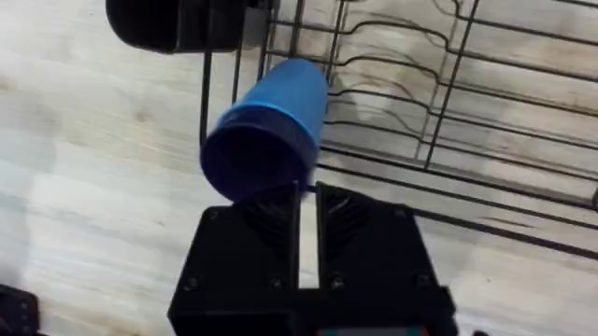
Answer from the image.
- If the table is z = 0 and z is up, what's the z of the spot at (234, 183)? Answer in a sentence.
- It's 12.1 cm up.
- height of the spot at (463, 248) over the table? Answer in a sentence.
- It's 0.0 cm up.
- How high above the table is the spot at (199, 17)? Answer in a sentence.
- It's 10.6 cm up.
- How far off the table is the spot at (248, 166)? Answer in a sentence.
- It's 10.8 cm up.
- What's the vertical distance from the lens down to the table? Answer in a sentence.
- The camera is at 34.0 cm.
